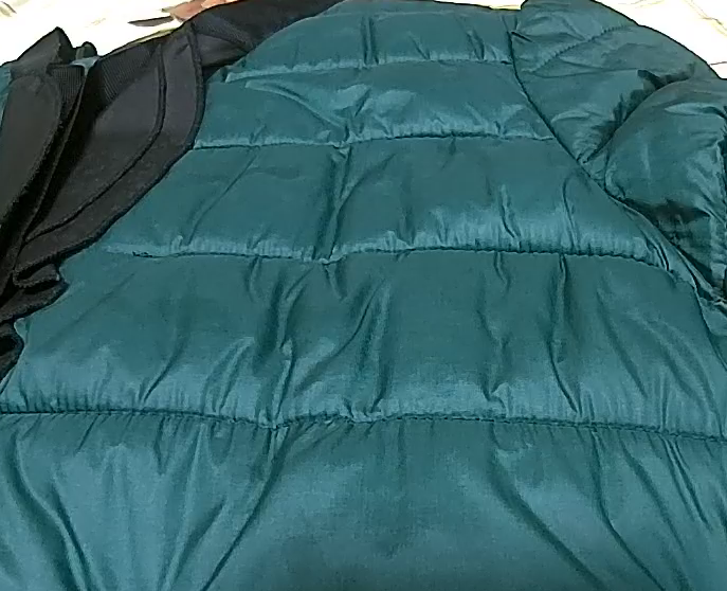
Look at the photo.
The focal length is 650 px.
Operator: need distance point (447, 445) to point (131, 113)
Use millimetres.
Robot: 165
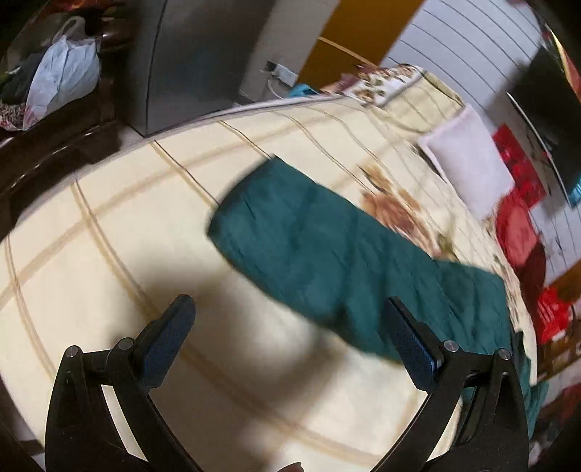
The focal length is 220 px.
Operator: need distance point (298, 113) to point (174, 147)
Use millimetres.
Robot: 219
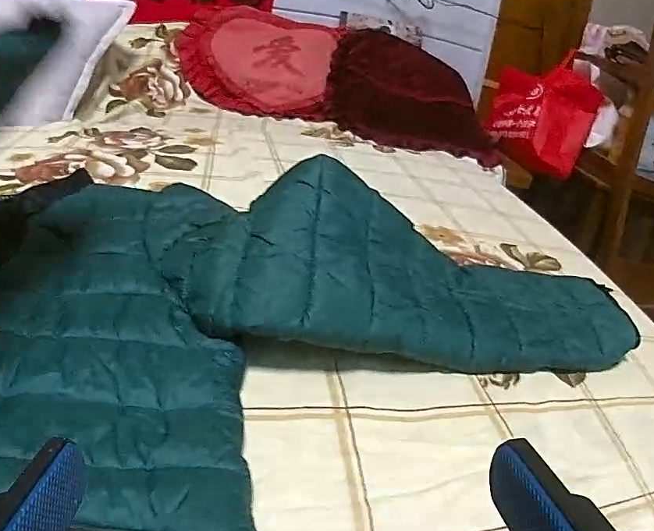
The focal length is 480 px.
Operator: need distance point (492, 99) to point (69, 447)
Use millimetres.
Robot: 1507
